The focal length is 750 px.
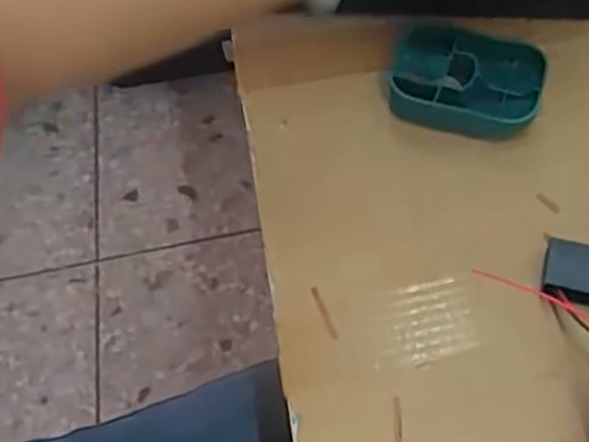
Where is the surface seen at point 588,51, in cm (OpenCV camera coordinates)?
(19.4, -11.2, 47.0)

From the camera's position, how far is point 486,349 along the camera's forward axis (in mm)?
379

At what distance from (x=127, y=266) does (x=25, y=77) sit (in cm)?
94.4

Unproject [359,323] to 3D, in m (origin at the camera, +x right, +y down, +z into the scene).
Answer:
(0.034, 0.054, 0.396)

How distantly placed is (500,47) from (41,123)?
3.995 ft

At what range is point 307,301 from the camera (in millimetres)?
406

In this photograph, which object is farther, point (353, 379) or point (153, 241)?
point (153, 241)

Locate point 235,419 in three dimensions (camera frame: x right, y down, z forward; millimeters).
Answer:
(-37, 129, 506)

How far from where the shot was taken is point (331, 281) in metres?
0.41

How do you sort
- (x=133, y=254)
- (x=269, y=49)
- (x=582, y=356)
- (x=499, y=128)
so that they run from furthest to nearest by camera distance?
(x=133, y=254) > (x=269, y=49) > (x=499, y=128) > (x=582, y=356)

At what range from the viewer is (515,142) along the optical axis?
0.44m

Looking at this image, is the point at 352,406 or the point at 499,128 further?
the point at 499,128

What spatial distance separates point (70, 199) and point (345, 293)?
1.07 metres

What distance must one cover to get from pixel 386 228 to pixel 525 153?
0.10 m

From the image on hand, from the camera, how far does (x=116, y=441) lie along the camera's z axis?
540mm

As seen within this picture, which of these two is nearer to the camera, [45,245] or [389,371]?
[389,371]

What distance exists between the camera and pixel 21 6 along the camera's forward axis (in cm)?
36.4

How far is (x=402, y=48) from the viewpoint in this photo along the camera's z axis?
46.8cm

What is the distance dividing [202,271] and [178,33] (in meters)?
0.92

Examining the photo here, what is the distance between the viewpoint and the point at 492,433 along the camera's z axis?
0.36 m

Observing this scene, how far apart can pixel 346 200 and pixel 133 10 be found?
0.15 m

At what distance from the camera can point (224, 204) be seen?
135.4 cm

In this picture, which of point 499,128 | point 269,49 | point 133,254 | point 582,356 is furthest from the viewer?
point 133,254
